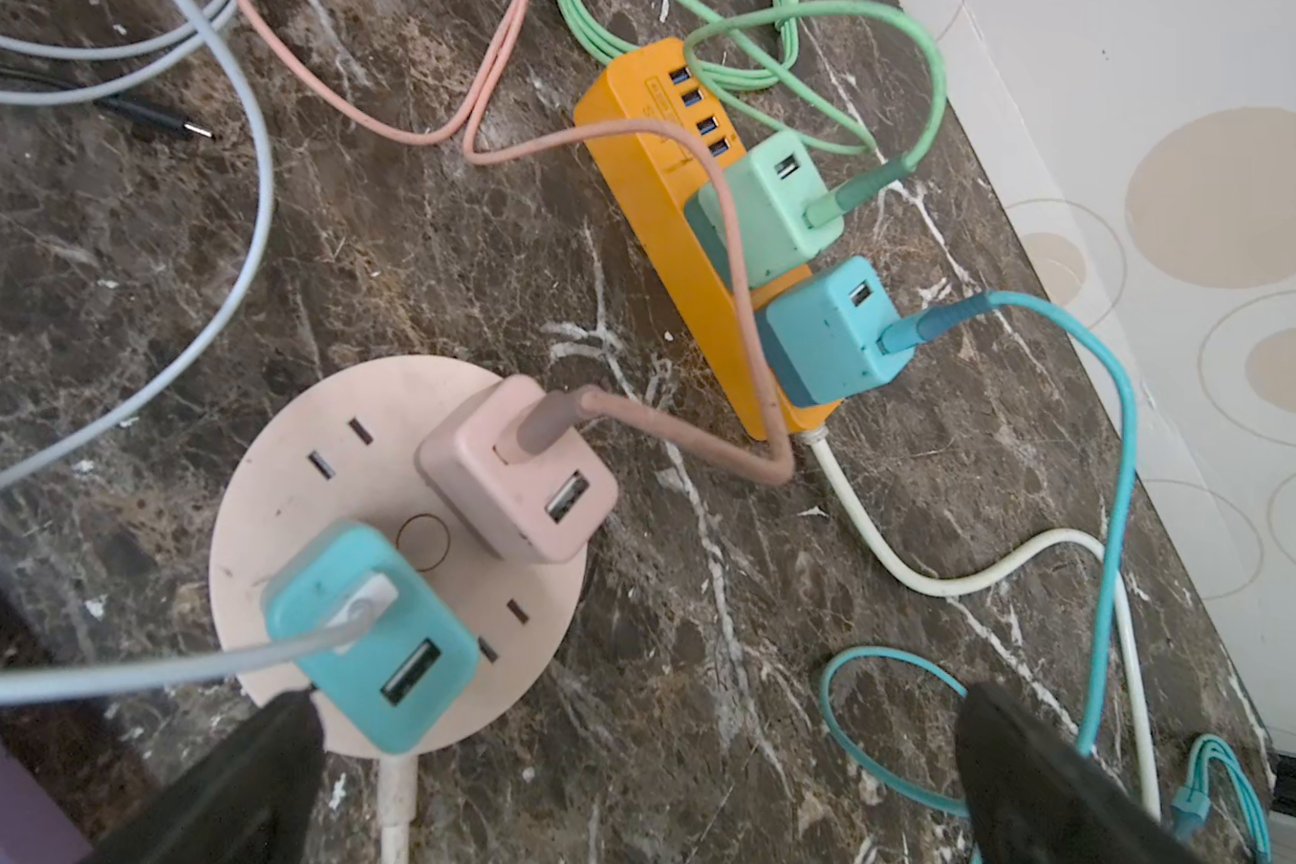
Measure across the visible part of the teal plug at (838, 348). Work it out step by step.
Actual size ≈ 4.2 cm
Edge pixels: (804, 282), (861, 392)
Apparent size = √((861 - 804)² + (392 - 282)²) = 124 px
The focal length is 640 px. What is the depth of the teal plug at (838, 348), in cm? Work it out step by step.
Depth = focal length · actual size / apparent size = 640 · 4.2 / 124 = 21.7 cm
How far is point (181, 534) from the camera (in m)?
0.175
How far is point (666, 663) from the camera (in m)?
0.240
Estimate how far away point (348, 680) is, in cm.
12.4
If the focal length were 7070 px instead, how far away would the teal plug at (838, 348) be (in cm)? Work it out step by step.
Depth = focal length · actual size / apparent size = 7070 · 4.2 / 124 = 239.5 cm
